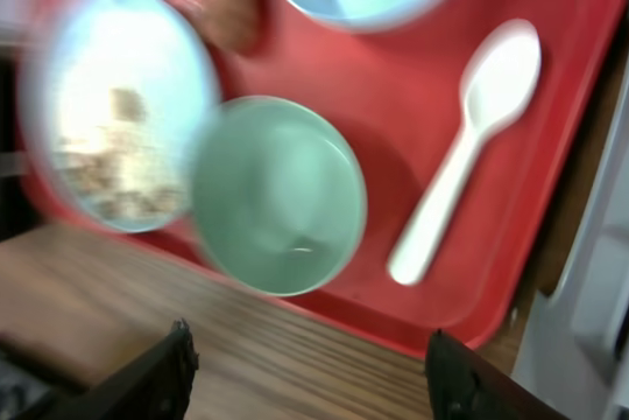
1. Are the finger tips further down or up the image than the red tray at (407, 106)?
Down.
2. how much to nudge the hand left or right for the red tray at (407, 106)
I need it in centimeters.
Right by 5.9 centimeters.
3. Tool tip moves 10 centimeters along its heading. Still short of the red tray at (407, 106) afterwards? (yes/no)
Yes.
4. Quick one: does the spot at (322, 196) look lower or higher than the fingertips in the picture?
Higher.
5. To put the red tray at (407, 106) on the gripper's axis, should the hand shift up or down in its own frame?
Up.
